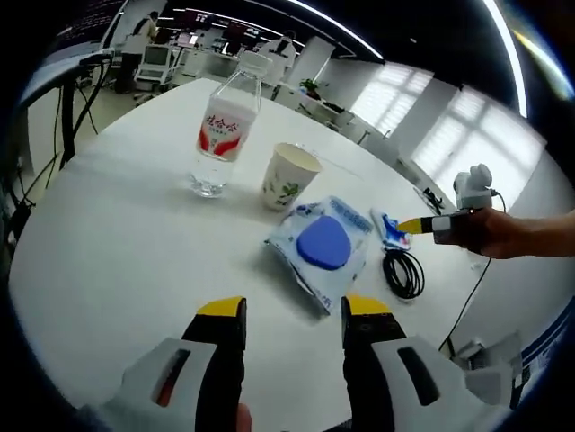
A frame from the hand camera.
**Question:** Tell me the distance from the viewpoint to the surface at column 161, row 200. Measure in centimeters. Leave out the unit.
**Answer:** 18.4

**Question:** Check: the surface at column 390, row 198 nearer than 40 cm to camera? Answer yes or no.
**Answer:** no

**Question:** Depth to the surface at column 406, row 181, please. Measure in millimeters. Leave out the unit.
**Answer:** 1530

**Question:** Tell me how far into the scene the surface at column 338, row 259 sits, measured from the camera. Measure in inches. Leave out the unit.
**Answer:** 9.9

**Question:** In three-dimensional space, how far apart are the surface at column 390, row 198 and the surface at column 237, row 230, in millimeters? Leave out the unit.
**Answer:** 649

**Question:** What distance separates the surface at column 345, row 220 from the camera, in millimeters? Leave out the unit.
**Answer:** 333

